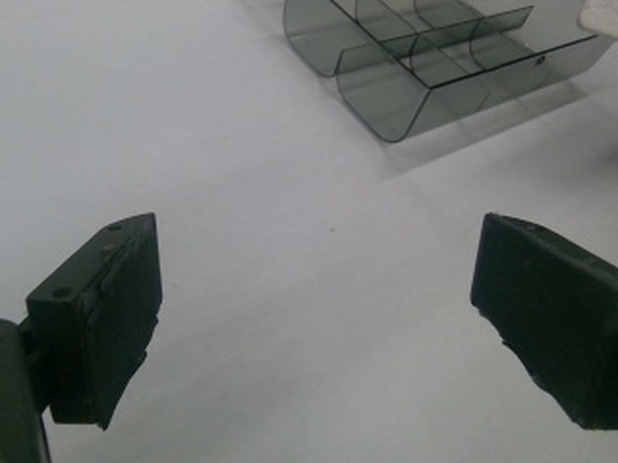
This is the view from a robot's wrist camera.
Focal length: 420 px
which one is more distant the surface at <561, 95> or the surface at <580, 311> The surface at <561, 95>
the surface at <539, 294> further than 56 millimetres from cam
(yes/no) Yes
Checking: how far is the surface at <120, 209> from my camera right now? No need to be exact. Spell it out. One hundred seventy-eight millimetres
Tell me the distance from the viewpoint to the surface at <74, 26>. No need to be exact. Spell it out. Two hundred forty-three millimetres
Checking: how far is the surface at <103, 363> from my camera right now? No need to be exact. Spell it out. Sixty-seven millimetres
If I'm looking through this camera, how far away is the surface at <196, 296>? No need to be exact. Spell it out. One hundred sixty-three millimetres
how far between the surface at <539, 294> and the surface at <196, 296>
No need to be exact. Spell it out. One hundred nineteen millimetres
